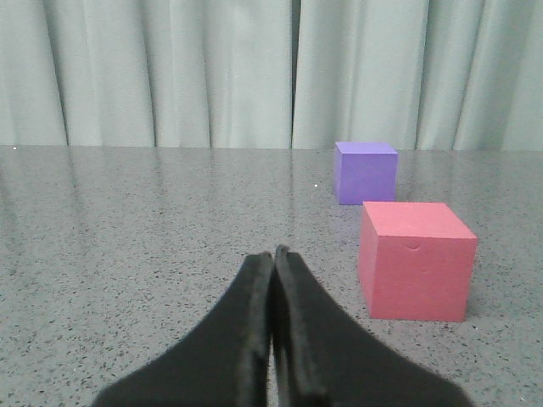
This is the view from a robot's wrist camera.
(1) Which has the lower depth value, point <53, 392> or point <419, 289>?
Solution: point <53, 392>
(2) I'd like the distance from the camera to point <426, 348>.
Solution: 25 cm
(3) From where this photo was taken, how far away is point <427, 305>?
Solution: 27 cm
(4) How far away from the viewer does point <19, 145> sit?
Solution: 74 cm
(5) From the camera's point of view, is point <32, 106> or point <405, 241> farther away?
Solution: point <32, 106>
